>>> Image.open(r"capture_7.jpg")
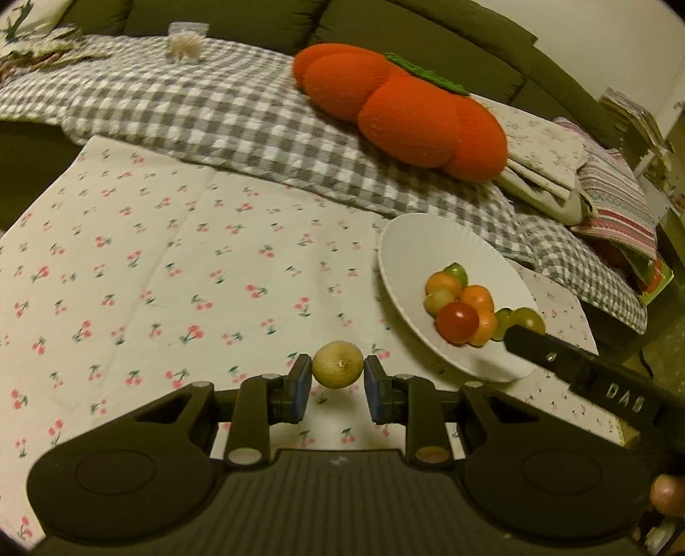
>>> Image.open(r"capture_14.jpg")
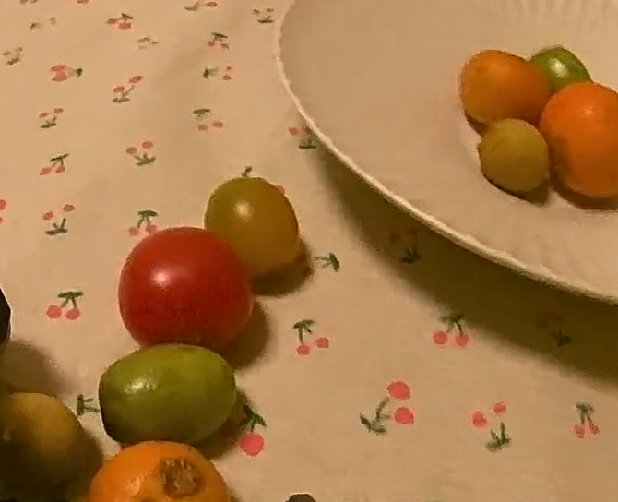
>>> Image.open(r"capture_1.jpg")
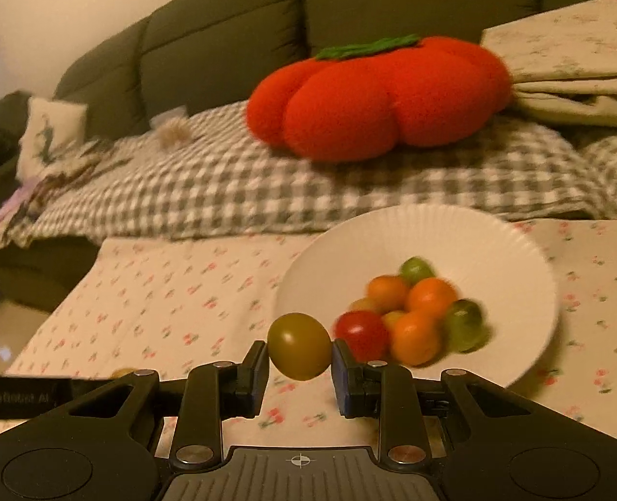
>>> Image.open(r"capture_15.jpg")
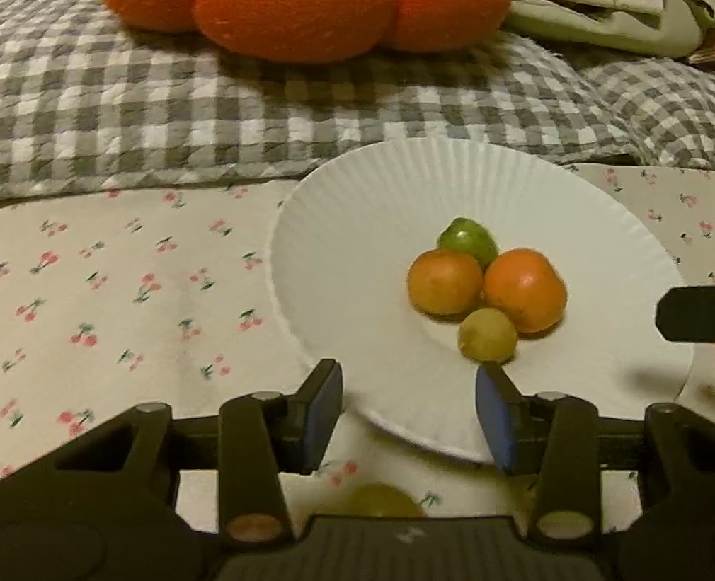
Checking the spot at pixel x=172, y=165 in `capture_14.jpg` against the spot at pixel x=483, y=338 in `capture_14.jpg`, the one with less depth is the spot at pixel x=483, y=338 in `capture_14.jpg`.
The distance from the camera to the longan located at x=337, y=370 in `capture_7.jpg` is 15.1 centimetres.
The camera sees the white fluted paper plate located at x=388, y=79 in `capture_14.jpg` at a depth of 26.7 centimetres.
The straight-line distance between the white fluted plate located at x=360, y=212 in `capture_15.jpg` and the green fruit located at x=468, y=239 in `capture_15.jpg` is 5.9 centimetres.
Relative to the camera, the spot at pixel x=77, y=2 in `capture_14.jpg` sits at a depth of 33.5 centimetres.
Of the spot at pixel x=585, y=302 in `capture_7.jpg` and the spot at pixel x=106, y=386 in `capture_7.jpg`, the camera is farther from the spot at pixel x=585, y=302 in `capture_7.jpg`.
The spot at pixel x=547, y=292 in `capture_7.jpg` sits 42.5 centimetres from the camera.
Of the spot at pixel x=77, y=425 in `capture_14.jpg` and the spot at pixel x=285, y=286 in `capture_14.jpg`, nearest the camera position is the spot at pixel x=77, y=425 in `capture_14.jpg`.
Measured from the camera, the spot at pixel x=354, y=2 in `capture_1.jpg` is 72.2 centimetres away.
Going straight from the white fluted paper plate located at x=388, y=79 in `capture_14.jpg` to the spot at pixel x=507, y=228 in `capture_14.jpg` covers 8.6 centimetres.
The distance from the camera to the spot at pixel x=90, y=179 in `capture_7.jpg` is 26.3 centimetres.
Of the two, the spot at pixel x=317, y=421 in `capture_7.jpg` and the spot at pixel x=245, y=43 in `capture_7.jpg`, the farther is the spot at pixel x=245, y=43 in `capture_7.jpg`.
